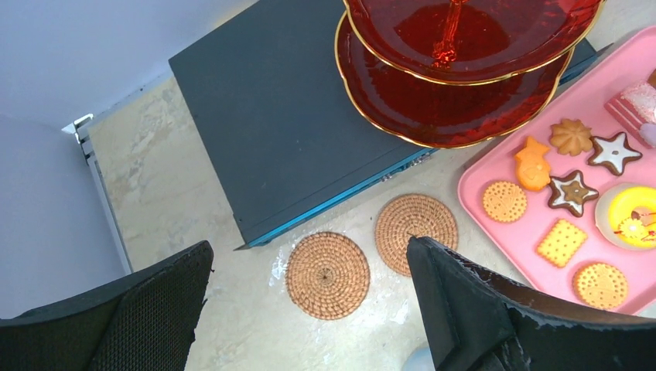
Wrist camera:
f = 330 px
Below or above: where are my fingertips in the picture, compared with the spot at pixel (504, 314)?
above
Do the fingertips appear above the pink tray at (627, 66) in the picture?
no
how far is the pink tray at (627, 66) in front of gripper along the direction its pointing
27.3 centimeters
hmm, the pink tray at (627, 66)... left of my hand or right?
right
